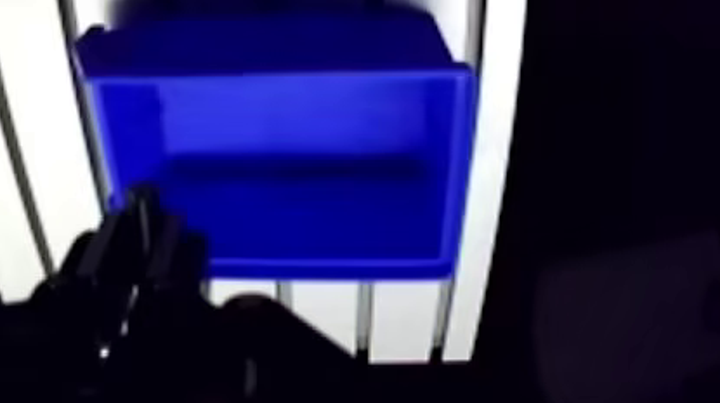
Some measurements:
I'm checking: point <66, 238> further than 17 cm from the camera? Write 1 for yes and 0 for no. 1
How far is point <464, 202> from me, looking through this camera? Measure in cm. 28.2 cm
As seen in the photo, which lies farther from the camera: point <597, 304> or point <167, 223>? point <597, 304>
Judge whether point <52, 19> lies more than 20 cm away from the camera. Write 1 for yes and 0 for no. 1
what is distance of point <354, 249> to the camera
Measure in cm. 30.6 cm
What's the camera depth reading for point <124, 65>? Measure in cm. 24.7 cm
